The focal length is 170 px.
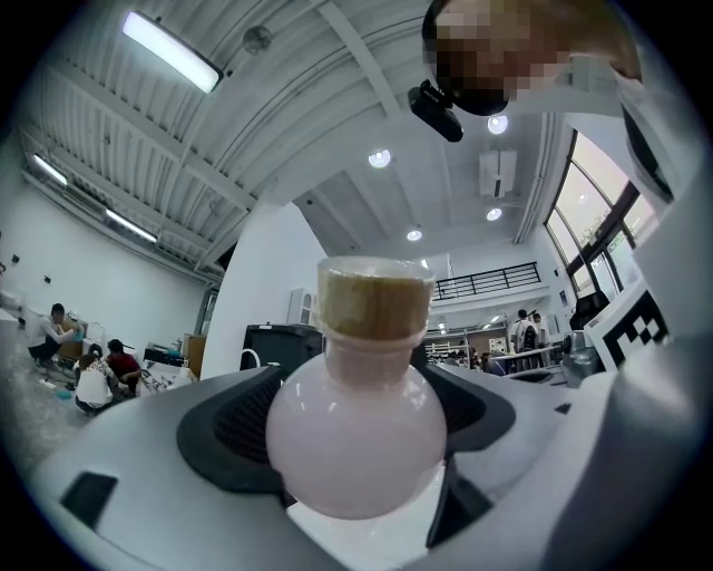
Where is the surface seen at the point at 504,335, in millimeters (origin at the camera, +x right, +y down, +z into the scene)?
(6837, 2297, 6056)

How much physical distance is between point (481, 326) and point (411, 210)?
622.7 centimetres

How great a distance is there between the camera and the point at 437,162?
13.549 ft

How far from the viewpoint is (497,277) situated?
5162mm

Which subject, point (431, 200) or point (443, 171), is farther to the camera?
point (431, 200)

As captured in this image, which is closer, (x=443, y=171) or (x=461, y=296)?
(x=443, y=171)

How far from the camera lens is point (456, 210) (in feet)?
18.36

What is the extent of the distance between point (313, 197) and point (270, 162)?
4.29 m

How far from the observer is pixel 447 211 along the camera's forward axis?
5.72 m

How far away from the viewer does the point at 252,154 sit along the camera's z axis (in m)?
1.33

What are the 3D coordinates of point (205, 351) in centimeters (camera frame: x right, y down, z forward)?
(-115.5, 51.6, 99.4)

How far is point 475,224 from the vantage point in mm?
5973

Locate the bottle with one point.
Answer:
[357,435]

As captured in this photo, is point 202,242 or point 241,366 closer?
point 241,366

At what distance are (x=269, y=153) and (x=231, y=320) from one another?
1.65m

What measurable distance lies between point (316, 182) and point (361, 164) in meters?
4.05

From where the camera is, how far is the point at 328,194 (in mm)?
5421

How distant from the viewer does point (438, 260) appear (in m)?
6.87
